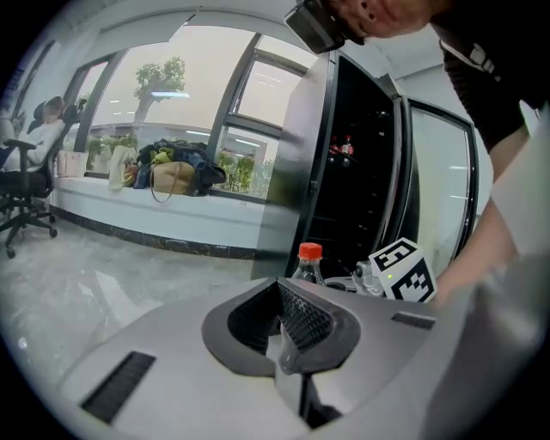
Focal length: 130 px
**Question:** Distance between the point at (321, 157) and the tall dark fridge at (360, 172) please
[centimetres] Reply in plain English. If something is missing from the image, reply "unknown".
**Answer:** Estimated: 32.1 cm.

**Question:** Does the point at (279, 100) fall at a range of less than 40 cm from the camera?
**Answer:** No.

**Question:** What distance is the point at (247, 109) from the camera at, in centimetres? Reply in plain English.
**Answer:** Estimated at 96.5 cm.

